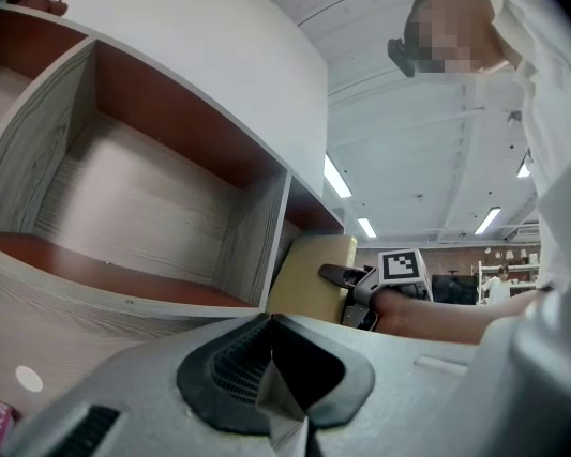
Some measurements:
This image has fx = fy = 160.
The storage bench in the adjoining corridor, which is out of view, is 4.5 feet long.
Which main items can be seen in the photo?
The view includes a shelving unit, a person in white, dark gripper jaws, a cube with a black-and-white marker, a yellowish object and ceiling lights.
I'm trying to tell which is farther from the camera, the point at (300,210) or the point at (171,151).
point at (300,210)
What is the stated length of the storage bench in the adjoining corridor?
4.5 feet
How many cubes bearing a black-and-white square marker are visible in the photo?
There is one such cube in view.
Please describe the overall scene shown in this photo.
The photo shows a wide-angle view from a gripper, with a wood-grain shelving unit with reddish-brown inner surfaces on the left. On the right, a person dressed in white extends an arm near a dark gripper that holds a yellowish object by the shelf. The room has a white ceiling with bright elongated lights.
